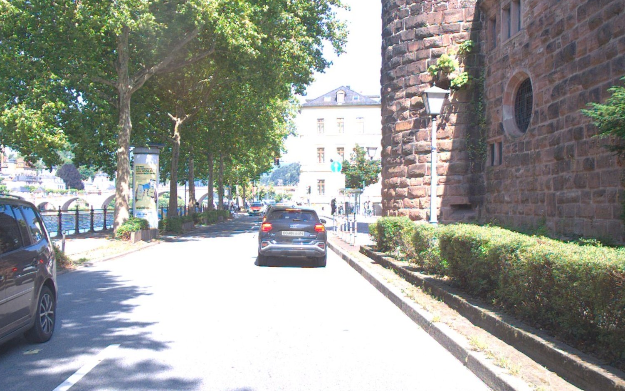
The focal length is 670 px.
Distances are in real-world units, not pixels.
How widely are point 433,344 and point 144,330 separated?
3.52 metres

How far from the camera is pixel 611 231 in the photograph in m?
16.4

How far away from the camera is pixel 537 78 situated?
20.9 meters

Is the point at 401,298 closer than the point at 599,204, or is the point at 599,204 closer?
the point at 401,298

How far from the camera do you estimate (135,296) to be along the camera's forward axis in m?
11.7

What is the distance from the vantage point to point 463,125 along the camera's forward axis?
26.0m

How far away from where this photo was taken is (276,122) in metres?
56.7

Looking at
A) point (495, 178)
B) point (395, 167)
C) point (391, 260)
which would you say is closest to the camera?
point (391, 260)

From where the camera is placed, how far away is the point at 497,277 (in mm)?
8121

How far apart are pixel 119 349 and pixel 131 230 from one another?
1954 cm

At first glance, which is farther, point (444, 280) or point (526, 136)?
point (526, 136)

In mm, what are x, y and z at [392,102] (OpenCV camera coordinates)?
(3338, -3726, 28262)

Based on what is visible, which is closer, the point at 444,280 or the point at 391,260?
the point at 444,280

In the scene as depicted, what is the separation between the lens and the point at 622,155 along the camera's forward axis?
524 inches

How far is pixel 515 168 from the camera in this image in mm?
22796

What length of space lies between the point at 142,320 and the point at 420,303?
3972 mm

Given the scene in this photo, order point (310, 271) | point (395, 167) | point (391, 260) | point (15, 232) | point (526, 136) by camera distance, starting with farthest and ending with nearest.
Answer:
1. point (395, 167)
2. point (526, 136)
3. point (310, 271)
4. point (391, 260)
5. point (15, 232)

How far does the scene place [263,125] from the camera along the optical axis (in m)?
51.0

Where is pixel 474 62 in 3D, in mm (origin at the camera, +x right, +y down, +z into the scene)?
(6198, -4828, 25854)

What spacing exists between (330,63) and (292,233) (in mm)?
16039

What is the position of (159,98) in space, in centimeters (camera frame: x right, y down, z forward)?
(-872, -528, 3819)

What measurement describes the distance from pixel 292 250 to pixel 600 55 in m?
8.86

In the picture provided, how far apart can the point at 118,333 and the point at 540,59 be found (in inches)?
649
